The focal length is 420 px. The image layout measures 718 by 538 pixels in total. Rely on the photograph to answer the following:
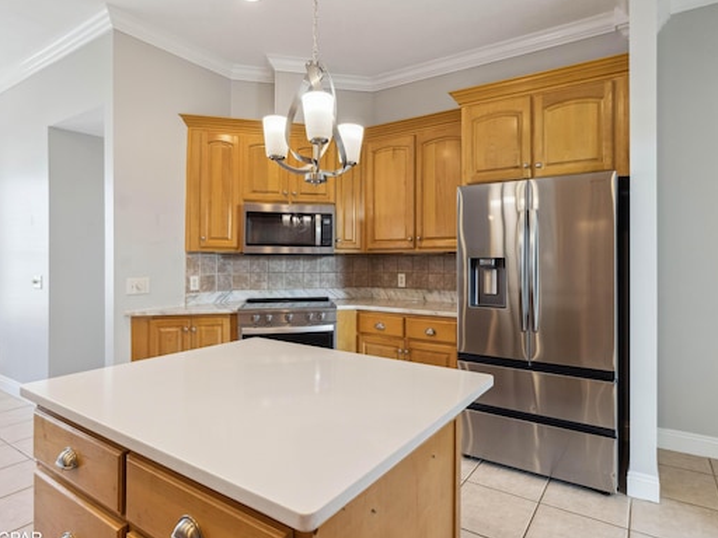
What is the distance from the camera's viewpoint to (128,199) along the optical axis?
3.11 m

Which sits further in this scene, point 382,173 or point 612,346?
point 382,173

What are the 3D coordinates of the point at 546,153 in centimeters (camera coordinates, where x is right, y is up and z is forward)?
(113, 70, 242)

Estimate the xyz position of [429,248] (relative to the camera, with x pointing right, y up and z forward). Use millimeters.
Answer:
(571, 162, 3277)

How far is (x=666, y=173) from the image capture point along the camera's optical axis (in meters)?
2.56

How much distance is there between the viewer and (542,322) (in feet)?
7.42

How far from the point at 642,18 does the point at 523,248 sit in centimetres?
132

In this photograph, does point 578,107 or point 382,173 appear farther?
point 382,173

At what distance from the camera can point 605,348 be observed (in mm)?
2083

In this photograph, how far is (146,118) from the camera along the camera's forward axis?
3.21m

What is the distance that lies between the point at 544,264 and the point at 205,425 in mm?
1922

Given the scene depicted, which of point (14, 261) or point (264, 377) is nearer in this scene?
point (264, 377)

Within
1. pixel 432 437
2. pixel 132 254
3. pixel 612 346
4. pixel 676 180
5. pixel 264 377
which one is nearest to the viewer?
pixel 432 437

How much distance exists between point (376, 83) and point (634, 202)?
8.56ft

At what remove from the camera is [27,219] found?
3879 millimetres

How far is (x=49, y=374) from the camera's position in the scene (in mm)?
3600

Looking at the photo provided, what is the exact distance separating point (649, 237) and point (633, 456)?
1148 millimetres

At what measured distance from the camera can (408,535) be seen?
101cm

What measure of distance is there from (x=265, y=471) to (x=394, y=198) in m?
2.91

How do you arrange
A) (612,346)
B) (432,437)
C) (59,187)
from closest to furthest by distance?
(432,437)
(612,346)
(59,187)

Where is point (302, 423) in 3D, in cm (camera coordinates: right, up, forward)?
(-12, -35, 96)

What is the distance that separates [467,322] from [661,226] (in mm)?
1439

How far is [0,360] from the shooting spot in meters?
4.24
